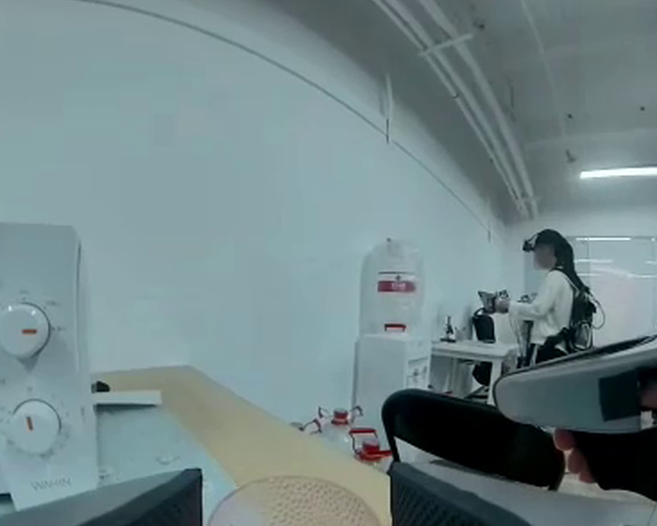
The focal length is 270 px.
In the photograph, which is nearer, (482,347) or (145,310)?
(145,310)

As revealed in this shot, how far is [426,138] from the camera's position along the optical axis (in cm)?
245.4

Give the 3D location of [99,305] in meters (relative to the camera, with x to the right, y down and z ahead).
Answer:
(-0.662, 0.086, 0.622)

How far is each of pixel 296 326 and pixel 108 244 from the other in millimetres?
778

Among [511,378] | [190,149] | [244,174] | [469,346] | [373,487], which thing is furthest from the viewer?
[469,346]

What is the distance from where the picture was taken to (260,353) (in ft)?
3.232

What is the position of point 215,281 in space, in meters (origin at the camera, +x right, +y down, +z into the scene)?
(-0.394, 0.054, 0.903)

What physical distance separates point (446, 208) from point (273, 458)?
2710 mm

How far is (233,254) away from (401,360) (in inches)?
34.41

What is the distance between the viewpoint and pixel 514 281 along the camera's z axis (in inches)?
186.49

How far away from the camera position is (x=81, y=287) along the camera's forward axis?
179 millimetres

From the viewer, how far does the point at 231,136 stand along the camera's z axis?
1035mm

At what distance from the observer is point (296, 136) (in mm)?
1285

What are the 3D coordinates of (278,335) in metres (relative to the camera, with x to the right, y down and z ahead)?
(-0.203, 0.292, 1.060)

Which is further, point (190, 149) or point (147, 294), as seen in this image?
point (190, 149)

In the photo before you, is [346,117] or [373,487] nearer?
[373,487]

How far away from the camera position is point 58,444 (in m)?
0.117

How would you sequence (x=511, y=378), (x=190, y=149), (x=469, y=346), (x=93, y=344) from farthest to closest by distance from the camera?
(x=469, y=346) > (x=190, y=149) > (x=93, y=344) > (x=511, y=378)

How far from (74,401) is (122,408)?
1.012ft

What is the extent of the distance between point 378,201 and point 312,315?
2.897 feet

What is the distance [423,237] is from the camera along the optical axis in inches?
83.79

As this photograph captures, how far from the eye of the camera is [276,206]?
1.148m

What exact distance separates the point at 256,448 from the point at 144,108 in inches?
42.88
